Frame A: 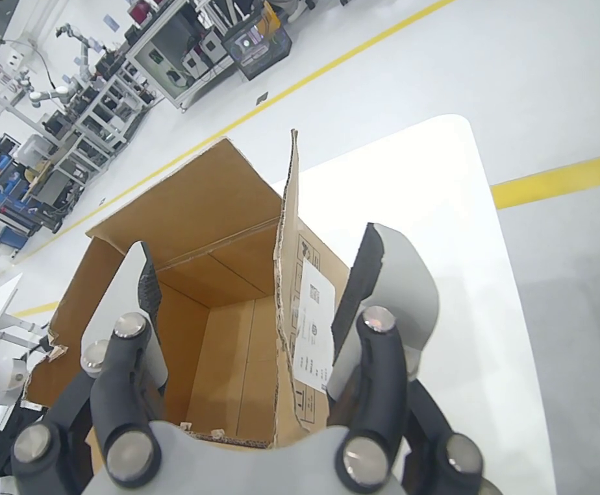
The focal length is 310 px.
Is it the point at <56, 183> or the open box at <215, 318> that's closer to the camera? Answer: the open box at <215, 318>
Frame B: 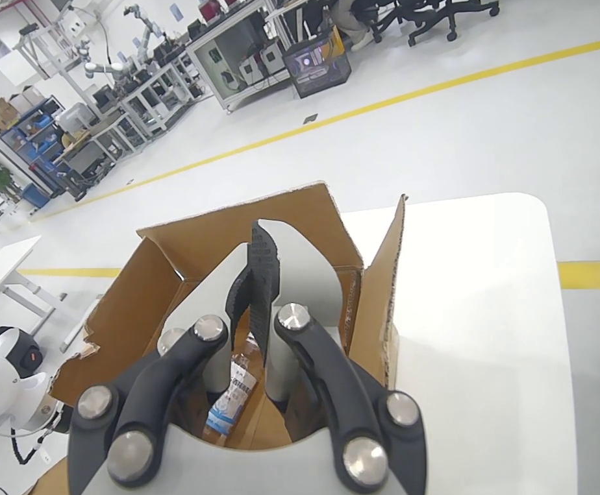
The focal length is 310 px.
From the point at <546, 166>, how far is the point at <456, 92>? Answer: about 90 cm
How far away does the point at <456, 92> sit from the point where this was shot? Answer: about 201 cm
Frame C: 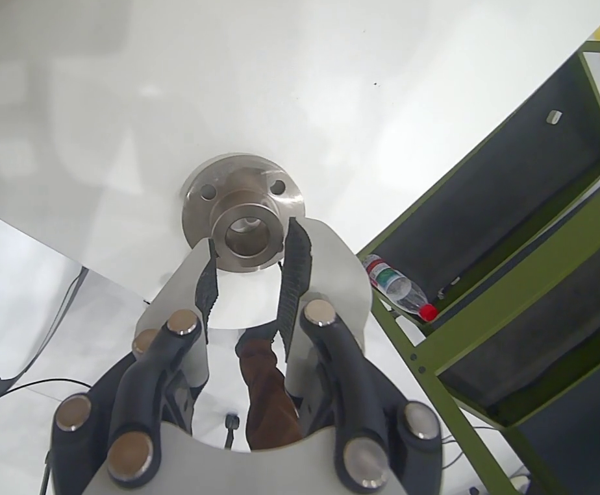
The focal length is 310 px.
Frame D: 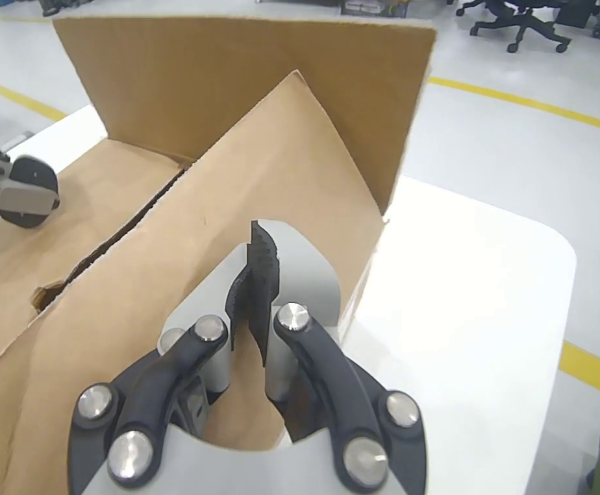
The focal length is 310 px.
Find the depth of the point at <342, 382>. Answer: about 7 cm
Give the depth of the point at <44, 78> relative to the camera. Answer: about 228 cm
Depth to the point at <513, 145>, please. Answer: about 164 cm
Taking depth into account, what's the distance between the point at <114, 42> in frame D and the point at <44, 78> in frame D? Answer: about 316 cm
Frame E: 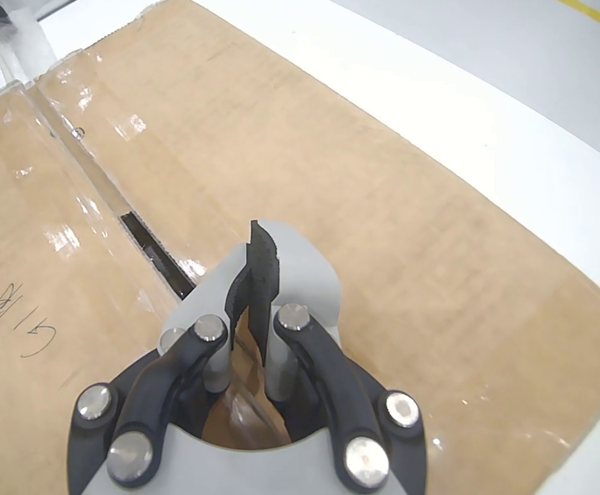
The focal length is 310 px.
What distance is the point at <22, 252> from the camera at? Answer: about 13 cm
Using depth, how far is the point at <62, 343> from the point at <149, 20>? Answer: about 21 cm
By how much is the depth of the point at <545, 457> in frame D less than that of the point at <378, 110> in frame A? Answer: 89 cm
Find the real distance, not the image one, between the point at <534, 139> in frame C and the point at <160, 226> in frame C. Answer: about 92 cm
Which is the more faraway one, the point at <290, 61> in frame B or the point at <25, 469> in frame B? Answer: the point at <290, 61> in frame B
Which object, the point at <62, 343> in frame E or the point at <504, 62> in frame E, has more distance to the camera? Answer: the point at <504, 62> in frame E
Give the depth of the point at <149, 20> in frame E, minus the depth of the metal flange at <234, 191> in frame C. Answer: 6 cm
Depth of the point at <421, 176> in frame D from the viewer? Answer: about 149 cm
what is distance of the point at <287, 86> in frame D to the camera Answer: about 17 cm
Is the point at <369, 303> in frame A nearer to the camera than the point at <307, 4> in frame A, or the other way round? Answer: the point at <369, 303> in frame A
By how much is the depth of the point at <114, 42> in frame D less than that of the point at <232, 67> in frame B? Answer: 331 cm
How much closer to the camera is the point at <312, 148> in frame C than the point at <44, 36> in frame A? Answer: 450 cm
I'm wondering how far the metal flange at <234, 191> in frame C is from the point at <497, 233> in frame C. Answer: about 95 cm
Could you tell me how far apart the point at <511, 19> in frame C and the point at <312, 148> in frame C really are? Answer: about 11 cm
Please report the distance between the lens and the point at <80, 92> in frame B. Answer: about 443 cm
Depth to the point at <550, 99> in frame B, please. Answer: about 161 cm
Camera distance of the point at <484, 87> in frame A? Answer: about 139 cm
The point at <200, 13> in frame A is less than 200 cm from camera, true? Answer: no
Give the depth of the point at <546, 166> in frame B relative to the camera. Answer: about 136 cm
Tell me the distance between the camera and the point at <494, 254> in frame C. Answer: about 91 cm
